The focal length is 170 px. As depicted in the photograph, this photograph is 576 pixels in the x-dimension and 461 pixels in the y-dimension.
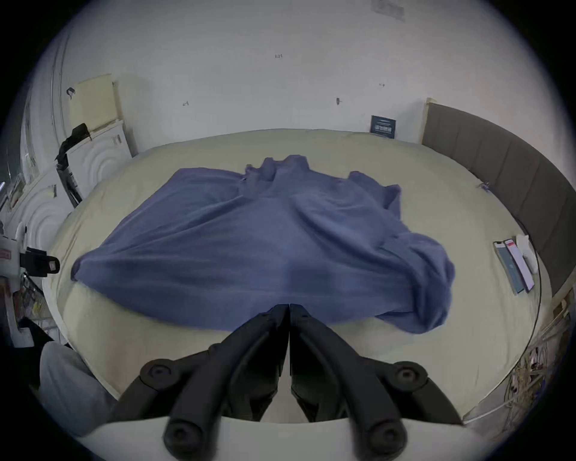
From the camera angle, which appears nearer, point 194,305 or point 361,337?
point 361,337

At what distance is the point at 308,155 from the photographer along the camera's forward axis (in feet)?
1.531

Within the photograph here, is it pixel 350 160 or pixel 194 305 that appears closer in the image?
pixel 194 305

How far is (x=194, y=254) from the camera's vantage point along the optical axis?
0.207 metres

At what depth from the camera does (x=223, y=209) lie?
264 millimetres

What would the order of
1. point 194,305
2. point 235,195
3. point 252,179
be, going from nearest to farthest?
point 194,305, point 235,195, point 252,179

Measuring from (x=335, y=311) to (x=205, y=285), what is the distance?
15.1 centimetres

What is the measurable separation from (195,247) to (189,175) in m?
0.243

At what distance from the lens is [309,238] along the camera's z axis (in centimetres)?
22.6

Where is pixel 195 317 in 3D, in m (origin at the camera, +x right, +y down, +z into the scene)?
(-0.105, 0.099, 0.159)

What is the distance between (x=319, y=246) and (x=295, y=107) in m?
0.959

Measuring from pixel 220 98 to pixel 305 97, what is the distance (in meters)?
0.520

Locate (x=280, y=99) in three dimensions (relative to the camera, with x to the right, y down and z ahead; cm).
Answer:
(-4.4, -75.8, 80.0)

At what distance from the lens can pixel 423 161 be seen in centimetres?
48.3

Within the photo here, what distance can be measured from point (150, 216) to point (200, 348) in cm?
27.1

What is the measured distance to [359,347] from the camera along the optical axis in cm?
14.0

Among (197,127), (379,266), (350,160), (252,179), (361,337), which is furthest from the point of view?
(197,127)

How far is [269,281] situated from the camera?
7.38 inches

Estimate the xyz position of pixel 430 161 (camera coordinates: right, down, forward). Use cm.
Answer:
(56.9, -27.9, 49.0)

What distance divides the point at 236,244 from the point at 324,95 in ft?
3.286

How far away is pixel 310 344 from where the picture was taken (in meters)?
0.066

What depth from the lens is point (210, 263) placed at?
201 mm

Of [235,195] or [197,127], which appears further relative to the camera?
[197,127]
